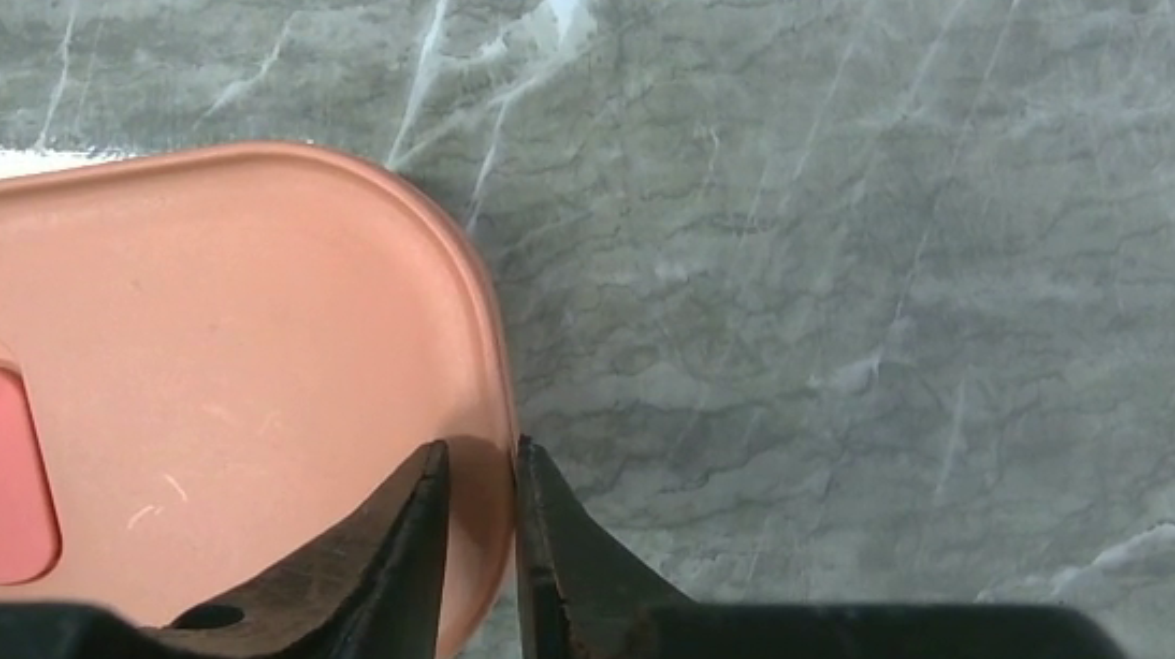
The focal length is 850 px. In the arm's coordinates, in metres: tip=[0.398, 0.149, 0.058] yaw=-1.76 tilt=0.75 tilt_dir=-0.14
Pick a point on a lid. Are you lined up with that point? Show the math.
Lid: at (170, 357)
Where the gripper would land if lowered straight down: (478, 462)
Error right in the picture ≈ -0.055 m
Error up in the picture ≈ 0.019 m
Picture right, in the arm's axes = (cos(yaw), sin(yaw)) = (cos(-1.76), sin(-1.76)) = (-0.188, -0.982)
Picture up, in the arm's axes = (-sin(yaw), cos(yaw)) = (0.982, -0.188)
Move = error right × picture right + error up × picture up = -0.055 × (-0.188, -0.982) + 0.019 × (0.982, -0.188) = (0.029, 0.050) m
New position = tip + move = (0.398, 0.149) + (0.029, 0.050) = (0.427, 0.199) m
Distance to move = √(0.029² + 0.050²) = 0.058 m
Lined up (within 0.02 m)? 0.058 ≥ 0.02, so no
